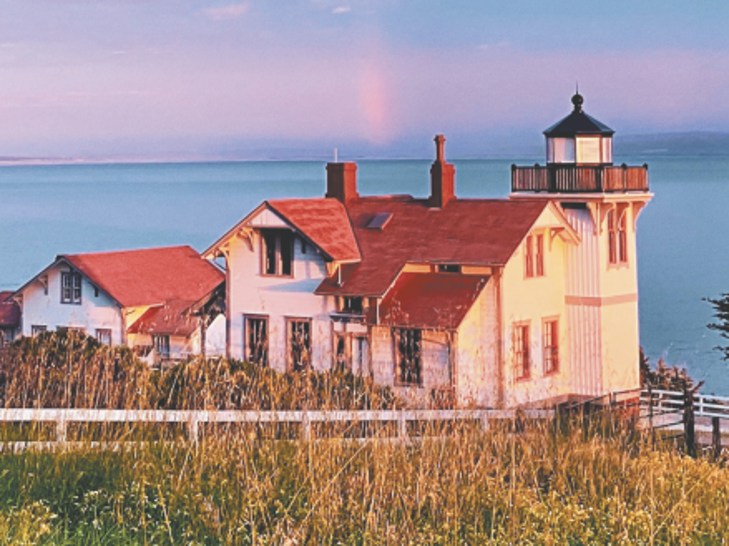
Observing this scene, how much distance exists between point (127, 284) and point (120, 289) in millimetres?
501

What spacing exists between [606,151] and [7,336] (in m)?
21.4

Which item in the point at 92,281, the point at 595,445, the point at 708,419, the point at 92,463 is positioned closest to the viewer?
the point at 92,463

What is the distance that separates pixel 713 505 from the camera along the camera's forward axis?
8140 mm

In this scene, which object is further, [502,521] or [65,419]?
[65,419]

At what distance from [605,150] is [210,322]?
11911 mm

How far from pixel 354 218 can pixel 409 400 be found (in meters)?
19.2

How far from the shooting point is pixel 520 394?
2802 cm

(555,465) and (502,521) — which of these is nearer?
(502,521)

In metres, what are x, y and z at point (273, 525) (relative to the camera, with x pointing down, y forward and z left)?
(1.41, 6.75, 0.51)

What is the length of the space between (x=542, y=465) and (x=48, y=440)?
3.57 m

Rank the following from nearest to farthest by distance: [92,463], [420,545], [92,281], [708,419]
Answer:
1. [420,545]
2. [92,463]
3. [708,419]
4. [92,281]

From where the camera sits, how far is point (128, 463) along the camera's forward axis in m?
7.77

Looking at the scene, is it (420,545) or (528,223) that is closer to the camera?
(420,545)

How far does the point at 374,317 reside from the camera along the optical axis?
2811 centimetres

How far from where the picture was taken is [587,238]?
30.9m

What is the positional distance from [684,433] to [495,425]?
6.64 meters

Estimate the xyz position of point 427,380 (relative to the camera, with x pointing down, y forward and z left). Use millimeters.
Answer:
(2438, 27150, -1426)

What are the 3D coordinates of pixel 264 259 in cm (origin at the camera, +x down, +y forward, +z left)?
(-34, 3060, 253)

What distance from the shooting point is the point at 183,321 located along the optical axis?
34766 mm

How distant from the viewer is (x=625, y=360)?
31.8 meters

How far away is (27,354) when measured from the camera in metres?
16.2

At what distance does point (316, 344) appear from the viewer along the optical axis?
29.5 meters
